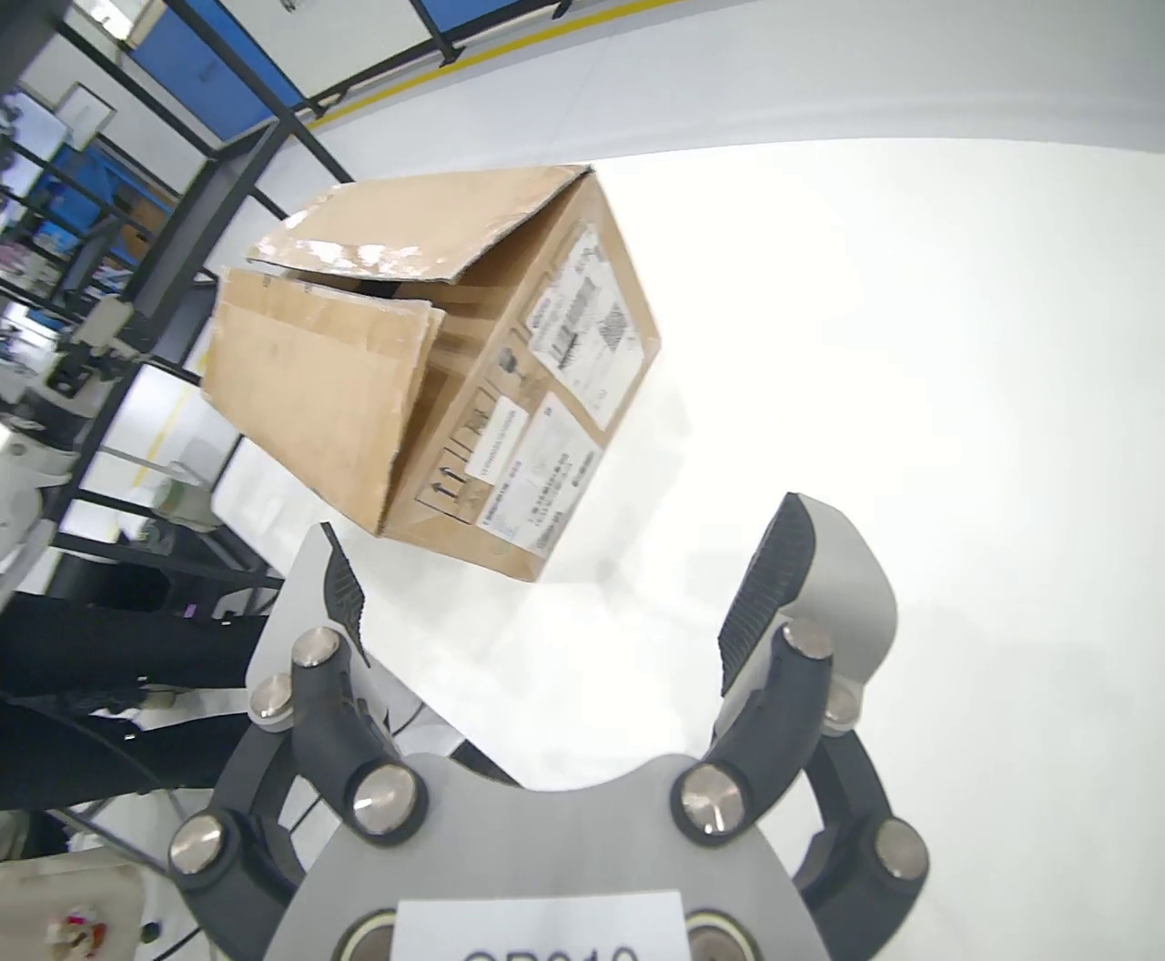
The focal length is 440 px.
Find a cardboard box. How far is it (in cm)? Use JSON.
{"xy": [450, 409], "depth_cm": 23.2}
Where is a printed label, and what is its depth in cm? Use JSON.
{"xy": [584, 338], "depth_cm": 29.4}
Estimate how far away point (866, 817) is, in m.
0.067
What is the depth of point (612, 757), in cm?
28.8
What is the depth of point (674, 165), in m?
0.440
